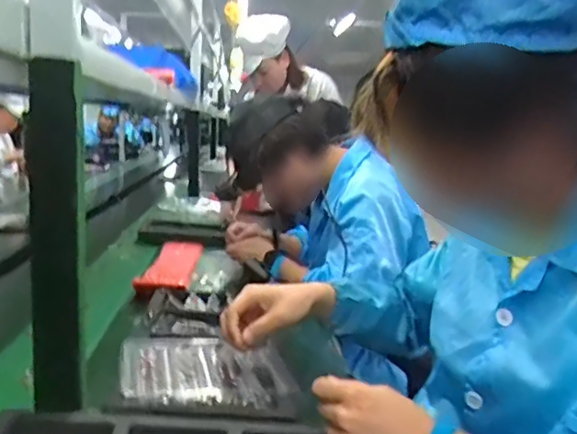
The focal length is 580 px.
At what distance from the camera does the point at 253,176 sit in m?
1.33

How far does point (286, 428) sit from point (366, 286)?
35.5 centimetres

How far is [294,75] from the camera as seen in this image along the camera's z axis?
207.1 cm

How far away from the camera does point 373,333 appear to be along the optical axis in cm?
95.9

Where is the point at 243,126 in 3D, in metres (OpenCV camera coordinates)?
(-0.096, -0.191, 1.236)

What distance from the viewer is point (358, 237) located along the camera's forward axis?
1.21m

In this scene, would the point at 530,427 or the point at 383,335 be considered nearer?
the point at 530,427

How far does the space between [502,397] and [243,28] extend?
5.664 feet

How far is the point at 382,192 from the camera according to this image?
1230mm

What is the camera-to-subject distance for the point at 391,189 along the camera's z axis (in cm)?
123.2

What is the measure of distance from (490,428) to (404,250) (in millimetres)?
595

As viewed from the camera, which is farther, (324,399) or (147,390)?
(147,390)

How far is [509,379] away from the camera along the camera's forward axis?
657mm

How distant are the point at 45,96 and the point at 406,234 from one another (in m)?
0.87

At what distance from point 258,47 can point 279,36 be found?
0.470 ft

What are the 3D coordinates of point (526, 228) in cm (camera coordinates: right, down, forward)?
(32.2, 1.6, 79.1)

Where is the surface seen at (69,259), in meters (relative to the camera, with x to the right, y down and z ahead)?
(-0.230, 0.045, 0.614)

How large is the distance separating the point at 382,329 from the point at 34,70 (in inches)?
25.32

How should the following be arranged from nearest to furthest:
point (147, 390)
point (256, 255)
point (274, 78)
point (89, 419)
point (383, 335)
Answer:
point (89, 419), point (147, 390), point (383, 335), point (256, 255), point (274, 78)

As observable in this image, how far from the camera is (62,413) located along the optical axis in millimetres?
615

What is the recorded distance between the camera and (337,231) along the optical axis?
124.1 centimetres

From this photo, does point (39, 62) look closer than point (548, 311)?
Yes

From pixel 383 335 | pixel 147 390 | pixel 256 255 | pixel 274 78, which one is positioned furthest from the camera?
pixel 274 78
